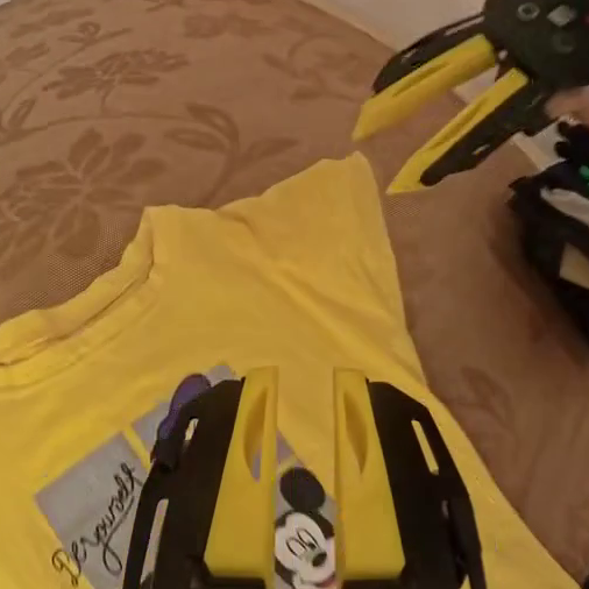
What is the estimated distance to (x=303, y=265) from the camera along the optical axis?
1.300ft

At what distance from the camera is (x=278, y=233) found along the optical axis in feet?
1.34

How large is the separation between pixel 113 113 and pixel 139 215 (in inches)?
10.09

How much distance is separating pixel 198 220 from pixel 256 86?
0.38m

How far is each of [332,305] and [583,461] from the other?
1.781 ft

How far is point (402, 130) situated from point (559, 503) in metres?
0.75

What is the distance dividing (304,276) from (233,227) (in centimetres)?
10.6

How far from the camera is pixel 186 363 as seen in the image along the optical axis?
0.31 meters

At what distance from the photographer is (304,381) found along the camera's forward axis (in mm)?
325

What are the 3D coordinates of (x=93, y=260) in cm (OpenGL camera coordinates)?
(-23.1, 5.0, -34.6)

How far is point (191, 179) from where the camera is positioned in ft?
1.42

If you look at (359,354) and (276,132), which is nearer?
(359,354)

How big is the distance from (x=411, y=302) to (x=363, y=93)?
1.735 feet

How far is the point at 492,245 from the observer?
55.1cm

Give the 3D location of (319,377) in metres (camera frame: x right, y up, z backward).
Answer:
(0.026, -0.086, -0.331)

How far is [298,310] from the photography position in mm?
366

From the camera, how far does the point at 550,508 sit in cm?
33.0

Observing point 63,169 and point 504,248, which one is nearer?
point 63,169

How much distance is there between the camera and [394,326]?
38.7 cm

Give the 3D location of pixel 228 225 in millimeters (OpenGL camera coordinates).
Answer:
(-80, 86, -401)
